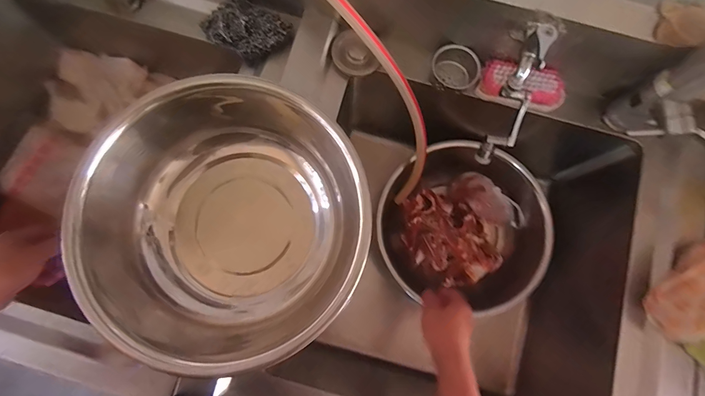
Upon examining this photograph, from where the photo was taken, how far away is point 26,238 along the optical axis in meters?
0.474

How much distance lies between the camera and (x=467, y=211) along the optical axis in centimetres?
75.2

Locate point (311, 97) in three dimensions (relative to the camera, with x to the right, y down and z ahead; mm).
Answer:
(-66, -162, 583)

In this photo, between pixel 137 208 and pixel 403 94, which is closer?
pixel 137 208

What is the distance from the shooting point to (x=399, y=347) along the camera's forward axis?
45.44 inches

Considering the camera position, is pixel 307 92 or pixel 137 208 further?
pixel 307 92

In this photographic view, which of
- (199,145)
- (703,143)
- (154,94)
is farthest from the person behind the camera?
(703,143)

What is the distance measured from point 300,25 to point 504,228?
60.2 centimetres

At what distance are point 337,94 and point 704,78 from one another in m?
0.484

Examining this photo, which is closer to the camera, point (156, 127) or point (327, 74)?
point (156, 127)

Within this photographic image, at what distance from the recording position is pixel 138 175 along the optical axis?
482 mm

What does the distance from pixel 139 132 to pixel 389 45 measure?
43.3 cm

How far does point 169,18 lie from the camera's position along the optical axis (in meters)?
0.666

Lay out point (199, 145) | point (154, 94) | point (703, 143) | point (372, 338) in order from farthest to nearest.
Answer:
1. point (372, 338)
2. point (703, 143)
3. point (199, 145)
4. point (154, 94)

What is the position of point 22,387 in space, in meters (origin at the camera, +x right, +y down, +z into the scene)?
(-1.063, 0.612, 1.160)

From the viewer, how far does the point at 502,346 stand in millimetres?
841

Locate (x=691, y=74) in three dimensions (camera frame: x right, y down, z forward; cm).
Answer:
(42.6, -15.6, 45.2)

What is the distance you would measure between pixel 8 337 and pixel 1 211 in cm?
37.9

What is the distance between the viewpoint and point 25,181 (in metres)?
0.777

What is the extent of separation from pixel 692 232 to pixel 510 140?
1.058 feet

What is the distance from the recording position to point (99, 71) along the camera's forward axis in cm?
83.4

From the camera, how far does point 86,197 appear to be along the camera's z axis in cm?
45.4

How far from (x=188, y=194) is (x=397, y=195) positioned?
0.427m
